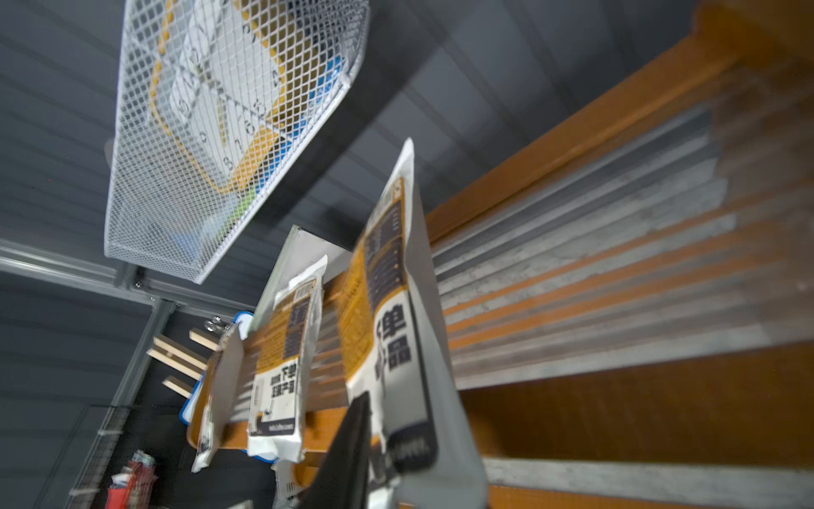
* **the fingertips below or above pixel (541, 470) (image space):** Above.
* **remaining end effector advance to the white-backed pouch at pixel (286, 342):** 9 cm.
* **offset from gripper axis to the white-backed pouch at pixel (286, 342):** Left: 8 cm, down: 6 cm.
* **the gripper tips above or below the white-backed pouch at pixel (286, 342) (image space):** Below.
